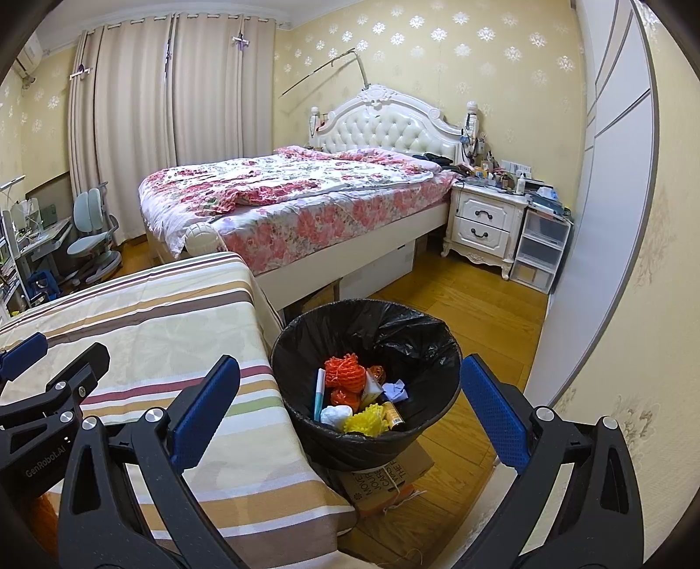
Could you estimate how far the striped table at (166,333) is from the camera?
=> approximately 27.9 centimeters
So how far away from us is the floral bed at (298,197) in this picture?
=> approximately 90.6 centimeters
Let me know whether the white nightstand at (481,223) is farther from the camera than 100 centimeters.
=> yes
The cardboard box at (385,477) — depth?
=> approximately 42.2 centimeters
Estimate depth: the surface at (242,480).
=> approximately 14.9 centimeters
